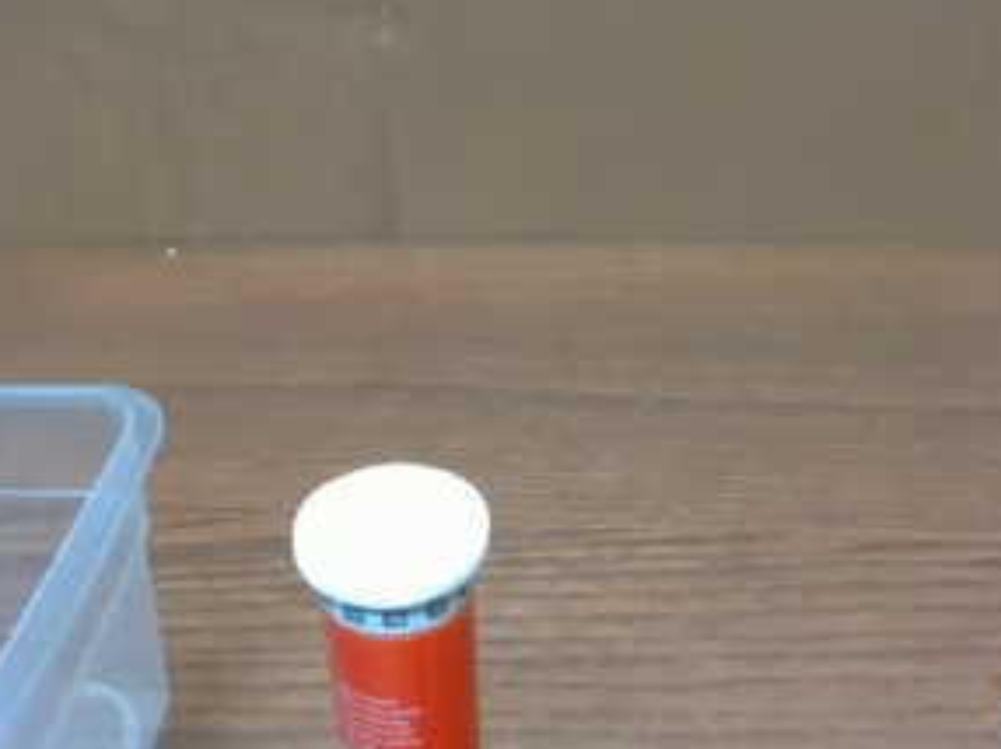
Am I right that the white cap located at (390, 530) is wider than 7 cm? no
